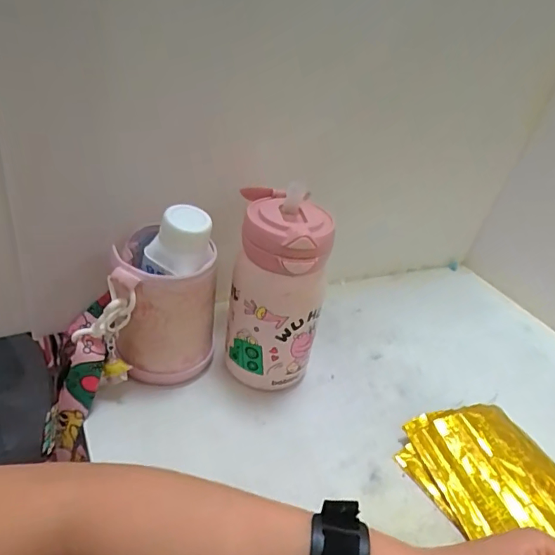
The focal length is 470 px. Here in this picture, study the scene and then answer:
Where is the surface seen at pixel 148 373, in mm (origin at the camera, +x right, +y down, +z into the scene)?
(-118, 88, 429)

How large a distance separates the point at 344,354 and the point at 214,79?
1.069 ft

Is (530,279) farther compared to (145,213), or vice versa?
(530,279)

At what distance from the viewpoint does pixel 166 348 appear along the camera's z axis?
1.357 feet

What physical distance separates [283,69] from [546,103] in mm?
419

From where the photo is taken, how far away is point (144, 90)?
0.843 ft

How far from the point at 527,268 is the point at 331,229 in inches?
15.55

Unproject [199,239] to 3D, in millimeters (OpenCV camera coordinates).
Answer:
(-61, -30, 372)

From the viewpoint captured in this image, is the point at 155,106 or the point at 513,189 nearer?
the point at 155,106

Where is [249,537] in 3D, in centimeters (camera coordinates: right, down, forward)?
(-1.7, 15.9, 28.8)

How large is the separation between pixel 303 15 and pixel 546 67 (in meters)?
0.403

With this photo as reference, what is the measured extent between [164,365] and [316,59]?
286 mm

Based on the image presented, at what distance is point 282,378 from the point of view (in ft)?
1.448

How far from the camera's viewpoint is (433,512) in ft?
1.217

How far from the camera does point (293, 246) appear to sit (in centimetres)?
35.7

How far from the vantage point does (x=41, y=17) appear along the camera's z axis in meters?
0.173

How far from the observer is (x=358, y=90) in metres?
0.435

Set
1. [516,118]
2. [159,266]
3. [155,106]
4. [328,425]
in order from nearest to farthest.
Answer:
[155,106] < [159,266] < [328,425] < [516,118]

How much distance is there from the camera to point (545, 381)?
515 mm

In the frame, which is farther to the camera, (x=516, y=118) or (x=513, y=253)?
(x=513, y=253)

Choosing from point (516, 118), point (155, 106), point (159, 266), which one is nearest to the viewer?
point (155, 106)

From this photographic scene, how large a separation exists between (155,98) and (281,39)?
0.277ft

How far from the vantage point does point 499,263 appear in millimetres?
660
